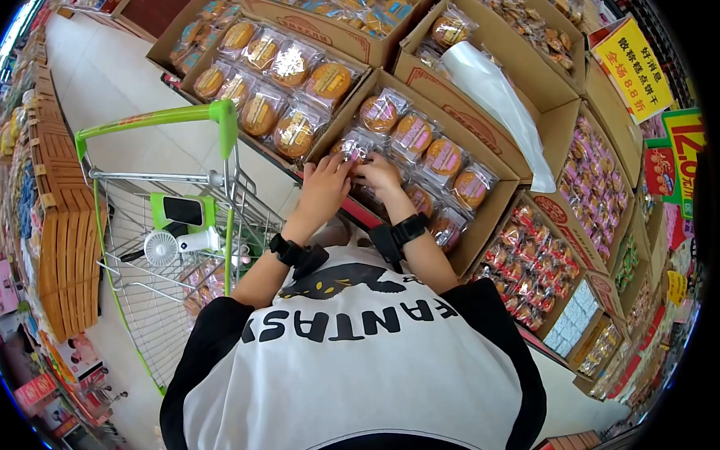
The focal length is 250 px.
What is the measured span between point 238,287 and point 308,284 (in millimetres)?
114

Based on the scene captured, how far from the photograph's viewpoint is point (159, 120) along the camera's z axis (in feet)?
0.982

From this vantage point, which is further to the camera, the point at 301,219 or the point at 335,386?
the point at 301,219

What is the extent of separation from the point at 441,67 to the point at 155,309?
1.154m

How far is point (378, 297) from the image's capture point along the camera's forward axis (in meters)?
0.266

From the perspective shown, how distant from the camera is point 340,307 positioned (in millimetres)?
246

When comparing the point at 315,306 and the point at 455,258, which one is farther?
the point at 455,258

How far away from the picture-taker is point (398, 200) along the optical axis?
1.346 ft

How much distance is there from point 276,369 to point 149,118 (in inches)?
18.02

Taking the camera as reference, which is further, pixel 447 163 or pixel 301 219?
pixel 447 163

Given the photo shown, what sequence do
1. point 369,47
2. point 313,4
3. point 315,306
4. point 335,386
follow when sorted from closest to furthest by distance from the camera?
point 335,386
point 315,306
point 369,47
point 313,4

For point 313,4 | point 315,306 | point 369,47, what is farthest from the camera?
point 313,4

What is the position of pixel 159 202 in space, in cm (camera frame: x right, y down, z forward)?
(-56.7, -5.3, 52.3)

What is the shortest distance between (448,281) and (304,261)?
23.9 centimetres

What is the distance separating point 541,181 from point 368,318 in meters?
0.301

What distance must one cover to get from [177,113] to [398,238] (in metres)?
0.448

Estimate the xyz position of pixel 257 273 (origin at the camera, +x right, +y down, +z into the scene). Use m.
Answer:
(-0.151, 0.074, 0.341)

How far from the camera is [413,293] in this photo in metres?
0.272

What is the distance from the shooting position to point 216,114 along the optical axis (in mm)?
284

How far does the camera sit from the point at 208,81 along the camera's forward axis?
415mm

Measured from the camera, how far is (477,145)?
0.471 m

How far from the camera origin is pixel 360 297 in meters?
0.267

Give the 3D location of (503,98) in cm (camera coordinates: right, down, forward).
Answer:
(24.5, -20.3, 31.9)
